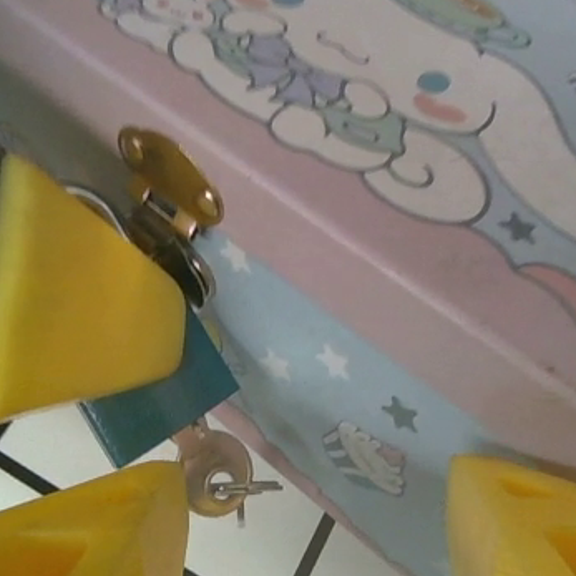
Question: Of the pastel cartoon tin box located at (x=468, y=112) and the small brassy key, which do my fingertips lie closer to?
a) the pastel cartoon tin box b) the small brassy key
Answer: b

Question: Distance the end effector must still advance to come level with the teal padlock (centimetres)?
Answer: 1.6 cm

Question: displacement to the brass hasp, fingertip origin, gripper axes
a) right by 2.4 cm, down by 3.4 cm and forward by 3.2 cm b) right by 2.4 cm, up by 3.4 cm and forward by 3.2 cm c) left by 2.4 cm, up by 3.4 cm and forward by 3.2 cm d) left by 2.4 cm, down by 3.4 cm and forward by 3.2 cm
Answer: c

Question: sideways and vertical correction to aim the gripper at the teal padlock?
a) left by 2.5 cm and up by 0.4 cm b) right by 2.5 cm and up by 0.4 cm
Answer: a

